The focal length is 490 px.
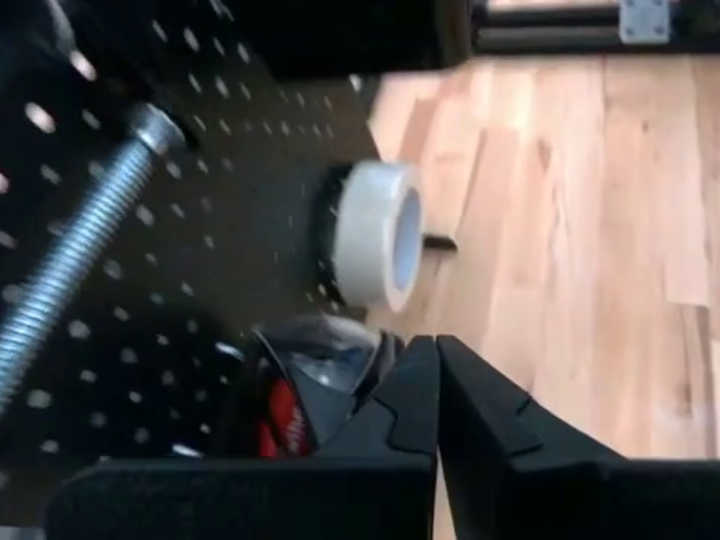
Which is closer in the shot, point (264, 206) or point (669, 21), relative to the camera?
point (264, 206)

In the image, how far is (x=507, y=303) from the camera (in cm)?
42.1

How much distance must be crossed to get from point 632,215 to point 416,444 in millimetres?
455

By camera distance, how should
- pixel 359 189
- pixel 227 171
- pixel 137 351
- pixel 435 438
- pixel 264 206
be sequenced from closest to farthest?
pixel 435 438 < pixel 137 351 < pixel 227 171 < pixel 264 206 < pixel 359 189

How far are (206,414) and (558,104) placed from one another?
0.49 meters

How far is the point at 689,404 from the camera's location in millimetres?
342

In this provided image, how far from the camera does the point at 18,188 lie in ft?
0.50

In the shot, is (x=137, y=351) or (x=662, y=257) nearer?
(x=137, y=351)

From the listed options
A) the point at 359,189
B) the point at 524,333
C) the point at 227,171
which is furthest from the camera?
the point at 524,333

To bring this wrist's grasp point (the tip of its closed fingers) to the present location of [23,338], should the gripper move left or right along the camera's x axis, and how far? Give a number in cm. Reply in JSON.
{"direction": "left", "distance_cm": 11.0}

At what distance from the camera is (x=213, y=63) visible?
0.22 meters

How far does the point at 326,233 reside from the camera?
1.094 feet

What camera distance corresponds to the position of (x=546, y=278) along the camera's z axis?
0.42 meters

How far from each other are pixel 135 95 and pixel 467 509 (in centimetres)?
17.2

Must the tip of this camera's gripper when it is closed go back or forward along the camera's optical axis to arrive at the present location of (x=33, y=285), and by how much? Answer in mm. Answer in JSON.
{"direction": "forward", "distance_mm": 35}

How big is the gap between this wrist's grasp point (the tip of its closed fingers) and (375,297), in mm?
239

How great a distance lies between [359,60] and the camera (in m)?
0.21

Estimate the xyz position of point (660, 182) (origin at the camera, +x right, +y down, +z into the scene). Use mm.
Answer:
(289, -85, 445)

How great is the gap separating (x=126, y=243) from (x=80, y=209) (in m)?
0.04

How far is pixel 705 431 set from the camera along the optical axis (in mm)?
330

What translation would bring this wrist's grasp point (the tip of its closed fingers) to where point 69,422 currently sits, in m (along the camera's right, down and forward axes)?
(-0.120, 0.033, 0.069)

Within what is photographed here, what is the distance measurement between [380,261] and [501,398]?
255 mm

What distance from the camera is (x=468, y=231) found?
0.47 m

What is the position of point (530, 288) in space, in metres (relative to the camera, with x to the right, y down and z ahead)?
(0.152, 0.017, 0.423)

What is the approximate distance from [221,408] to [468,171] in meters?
0.36

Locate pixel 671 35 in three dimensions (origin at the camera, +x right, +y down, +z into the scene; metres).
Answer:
(0.348, -0.263, 0.515)

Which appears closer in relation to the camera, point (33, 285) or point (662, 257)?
point (33, 285)
